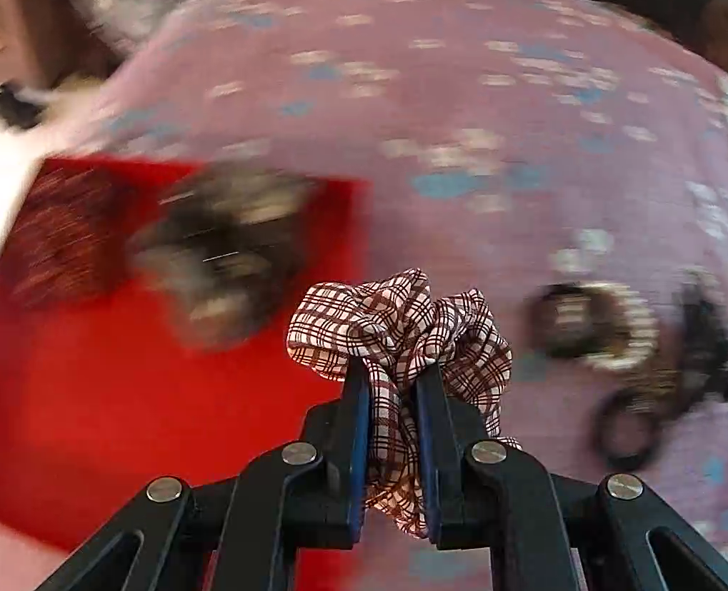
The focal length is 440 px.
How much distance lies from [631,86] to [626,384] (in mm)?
372

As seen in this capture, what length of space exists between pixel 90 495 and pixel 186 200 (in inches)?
6.89

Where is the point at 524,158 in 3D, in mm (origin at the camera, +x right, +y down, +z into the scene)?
(131, -111, 329)

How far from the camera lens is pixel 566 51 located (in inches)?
16.48

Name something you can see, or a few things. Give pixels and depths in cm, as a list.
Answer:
- red tray (112, 420): 21.1 cm
- plaid scrunchie (401, 323): 12.1 cm
- purple flowered cloth (469, 77): 36.9 cm

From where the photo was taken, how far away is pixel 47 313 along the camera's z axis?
226 mm

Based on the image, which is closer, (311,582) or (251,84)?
(311,582)

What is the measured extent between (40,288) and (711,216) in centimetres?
55.6

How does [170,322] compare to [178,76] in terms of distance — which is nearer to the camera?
[170,322]

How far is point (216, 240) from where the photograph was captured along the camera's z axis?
0.22 m

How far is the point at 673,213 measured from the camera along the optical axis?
1.061 feet

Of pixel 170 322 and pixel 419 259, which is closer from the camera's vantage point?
pixel 170 322

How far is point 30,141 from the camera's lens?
123.9 cm

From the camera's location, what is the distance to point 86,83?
137.6 cm

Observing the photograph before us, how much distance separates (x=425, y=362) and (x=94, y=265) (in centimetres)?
20.8

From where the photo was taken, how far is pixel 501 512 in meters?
0.07

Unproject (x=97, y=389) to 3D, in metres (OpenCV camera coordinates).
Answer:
(-0.153, 0.057, 0.215)

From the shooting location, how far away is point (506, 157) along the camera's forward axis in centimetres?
32.8
